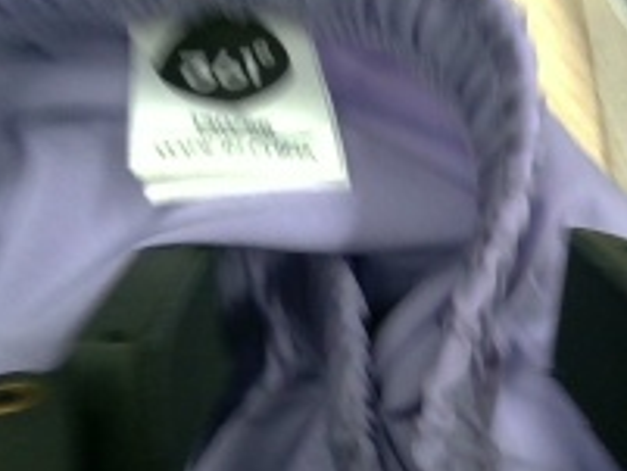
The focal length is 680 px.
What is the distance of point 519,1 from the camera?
204 millimetres

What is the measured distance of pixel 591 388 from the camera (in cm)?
8.9

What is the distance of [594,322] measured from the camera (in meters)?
0.089

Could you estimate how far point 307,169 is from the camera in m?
0.110

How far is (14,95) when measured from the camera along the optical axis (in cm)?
13.8

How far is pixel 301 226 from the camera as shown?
108 mm
